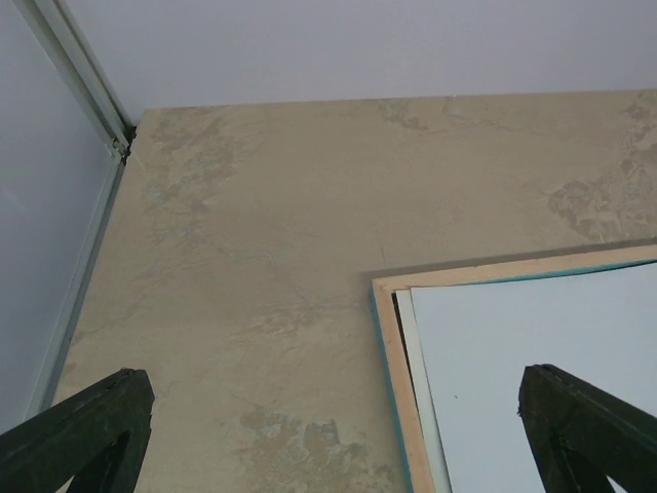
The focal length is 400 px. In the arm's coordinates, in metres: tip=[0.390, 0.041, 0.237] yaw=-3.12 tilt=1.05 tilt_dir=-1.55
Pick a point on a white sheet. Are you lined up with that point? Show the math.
White sheet: at (589, 324)
Spot straight below the gripper: (340, 476)
Offset right in the picture ≈ 0.211 m
Offset up in the picture ≈ 0.110 m
Picture right, in the arm's axes = (cos(yaw), sin(yaw)) = (cos(-3.12), sin(-3.12)) = (-1.000, -0.022)
Picture up, in the arm's axes = (-sin(yaw), cos(yaw)) = (0.022, -1.000)
Move = offset right × picture right + offset up × picture up = 0.211 × (-1.000, -0.022) + 0.110 × (0.022, -1.000) = (-0.209, -0.115) m
Goal = tip + move = (0.390, 0.041) + (-0.209, -0.115) = (0.181, -0.074) m
Distance to move = √((-0.209)² + (-0.115)²) = 0.239 m
Lined up (within 0.02 m)? 0.239 ≥ 0.02, so no
